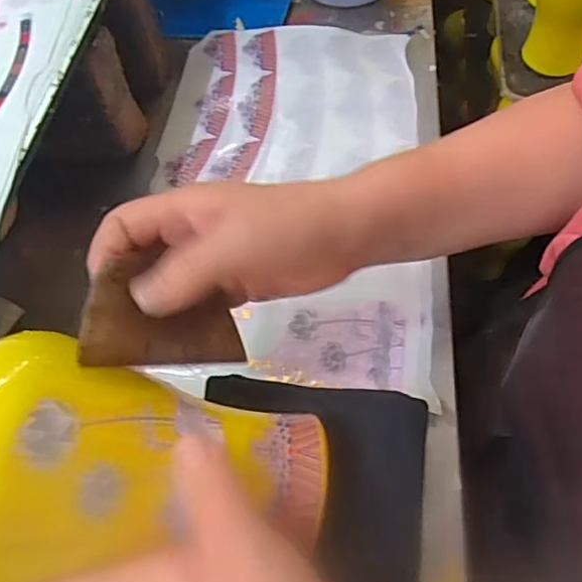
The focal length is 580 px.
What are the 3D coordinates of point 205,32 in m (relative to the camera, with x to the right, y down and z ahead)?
(-0.092, -0.280, 0.601)

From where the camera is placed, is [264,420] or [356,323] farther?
[356,323]

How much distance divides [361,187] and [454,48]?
0.902 meters

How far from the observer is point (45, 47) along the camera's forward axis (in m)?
0.409

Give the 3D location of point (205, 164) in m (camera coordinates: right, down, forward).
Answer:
(-0.076, -0.116, 0.519)

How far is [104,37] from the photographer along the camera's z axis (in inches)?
17.54

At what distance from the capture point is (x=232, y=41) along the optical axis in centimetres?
58.8

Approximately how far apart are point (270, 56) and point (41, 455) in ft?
1.474

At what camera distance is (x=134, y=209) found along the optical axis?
0.961 ft

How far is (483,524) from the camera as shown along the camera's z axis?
1.196 feet

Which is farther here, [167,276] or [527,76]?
[527,76]

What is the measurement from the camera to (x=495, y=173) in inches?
13.05

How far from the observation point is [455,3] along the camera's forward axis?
1106 mm

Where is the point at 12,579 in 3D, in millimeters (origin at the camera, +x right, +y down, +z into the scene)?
(-104, 107, 249)

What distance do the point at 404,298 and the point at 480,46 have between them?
0.817 m

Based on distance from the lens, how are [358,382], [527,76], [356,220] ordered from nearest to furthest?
[356,220] → [358,382] → [527,76]

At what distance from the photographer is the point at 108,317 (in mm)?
269

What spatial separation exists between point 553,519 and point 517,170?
0.189 metres

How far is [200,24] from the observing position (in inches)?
23.66

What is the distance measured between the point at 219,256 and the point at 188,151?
0.955ft

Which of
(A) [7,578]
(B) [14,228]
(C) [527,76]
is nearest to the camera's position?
(A) [7,578]

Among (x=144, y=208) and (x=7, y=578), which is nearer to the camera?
(x=7, y=578)

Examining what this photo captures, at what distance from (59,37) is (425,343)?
0.347m
